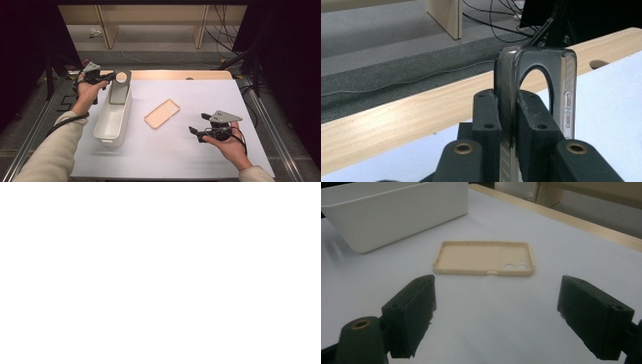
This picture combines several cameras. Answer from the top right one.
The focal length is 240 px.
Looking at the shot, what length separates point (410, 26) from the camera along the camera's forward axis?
187.4 cm

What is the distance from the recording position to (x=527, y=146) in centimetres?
8.3

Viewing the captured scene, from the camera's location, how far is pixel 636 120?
333mm

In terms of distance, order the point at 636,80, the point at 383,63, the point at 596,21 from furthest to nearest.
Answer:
1. the point at 383,63
2. the point at 596,21
3. the point at 636,80

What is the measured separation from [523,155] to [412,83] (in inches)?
53.28

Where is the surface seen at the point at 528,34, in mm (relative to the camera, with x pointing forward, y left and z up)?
(1843, -353, 429)

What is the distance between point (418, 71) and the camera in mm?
1459

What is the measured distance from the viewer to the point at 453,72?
147.4 centimetres

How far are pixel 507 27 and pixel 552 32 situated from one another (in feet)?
1.680

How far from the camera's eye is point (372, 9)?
80.92 inches

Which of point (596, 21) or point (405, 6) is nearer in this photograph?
point (596, 21)

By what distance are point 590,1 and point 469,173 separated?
1.440m

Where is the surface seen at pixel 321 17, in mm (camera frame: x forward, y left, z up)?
(1900, 1242, 572)

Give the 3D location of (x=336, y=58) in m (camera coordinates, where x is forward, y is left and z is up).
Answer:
(1.516, 0.901, 0.205)

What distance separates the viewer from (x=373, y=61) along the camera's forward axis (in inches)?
59.46

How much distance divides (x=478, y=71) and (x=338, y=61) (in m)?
0.859

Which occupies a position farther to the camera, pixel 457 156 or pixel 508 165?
pixel 508 165

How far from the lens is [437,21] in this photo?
6.381ft

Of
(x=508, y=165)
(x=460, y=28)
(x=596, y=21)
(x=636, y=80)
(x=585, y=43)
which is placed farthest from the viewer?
(x=460, y=28)

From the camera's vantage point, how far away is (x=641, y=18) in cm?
107.0

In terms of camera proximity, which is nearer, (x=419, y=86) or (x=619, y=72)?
(x=619, y=72)

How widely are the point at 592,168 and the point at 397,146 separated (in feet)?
0.920

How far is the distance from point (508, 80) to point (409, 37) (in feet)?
5.792
